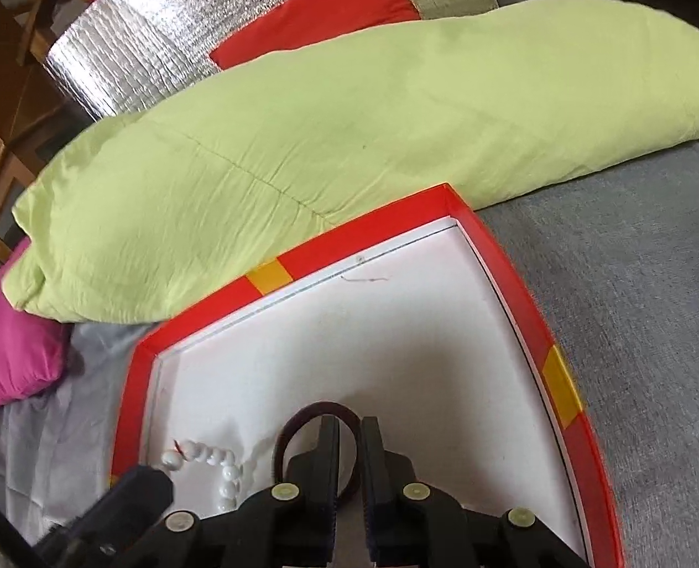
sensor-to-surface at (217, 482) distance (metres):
0.153
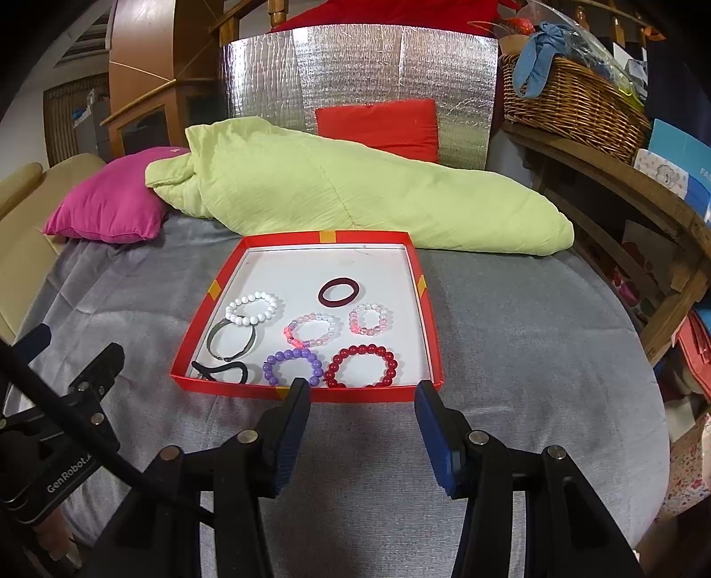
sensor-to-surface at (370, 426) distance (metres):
0.223
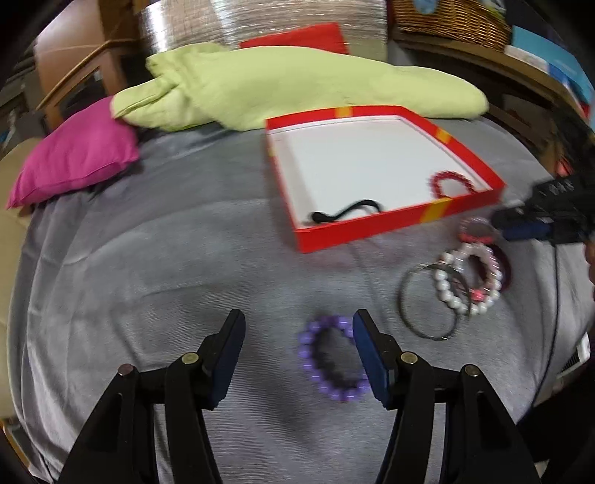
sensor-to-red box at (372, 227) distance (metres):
0.190
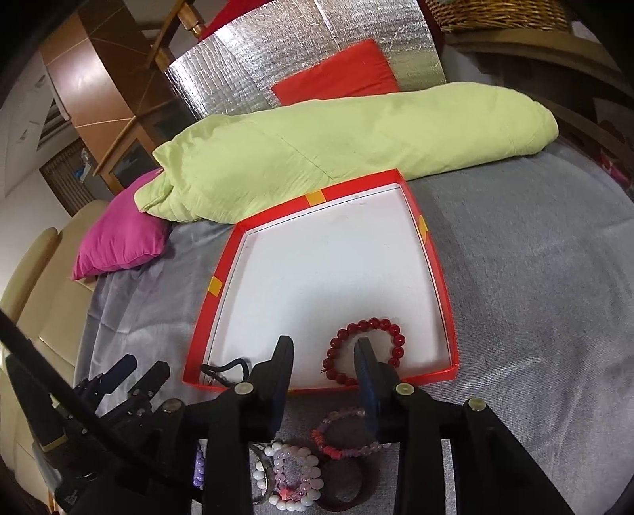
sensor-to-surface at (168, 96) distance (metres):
0.674
